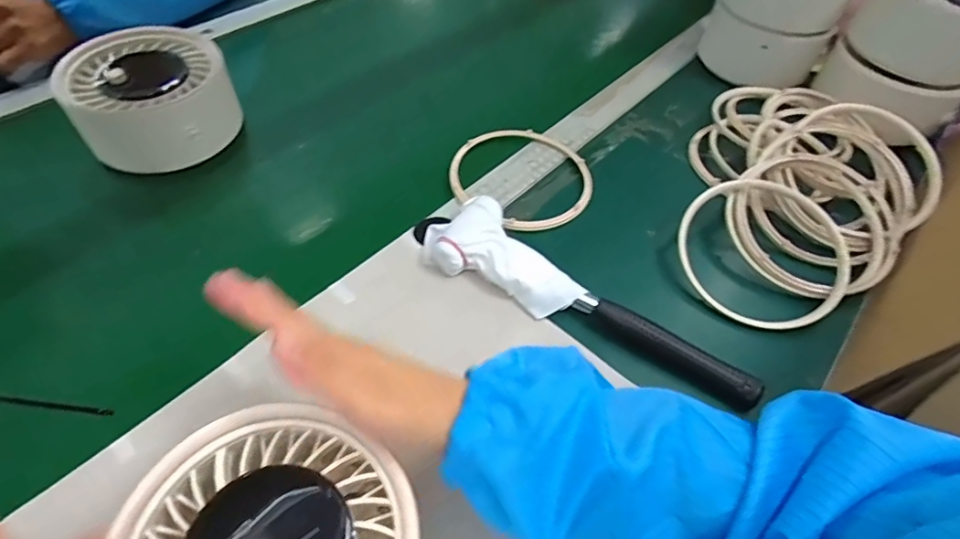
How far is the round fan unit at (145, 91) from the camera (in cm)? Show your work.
Endpoints: (55, 99), (239, 101)
Physical size ≈ 18.2 cm
Size in pixels = √((239 − 55)² + (101 − 99)²) = 184 px
Focal length ≈ 510 px
Distance = focal length × physical size / size in pixels = 510 × 18.2 / 184 = 50.4 cm
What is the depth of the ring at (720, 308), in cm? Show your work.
Endpoints: (678, 255), (850, 255)
Physical size ≈ 14.7 cm
Size in pixels = 850 − 678 = 172 px
Distance = focal length × physical size / size in pixels = 510 × 14.7 / 172 = 43.6 cm
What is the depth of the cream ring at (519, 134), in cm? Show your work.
Endpoints: (448, 180), (593, 180)
Physical size ≈ 14.1 cm
Size in pixels = 593 − 448 = 145 px
Distance = focal length × physical size / size in pixels = 510 × 14.1 / 145 = 49.6 cm
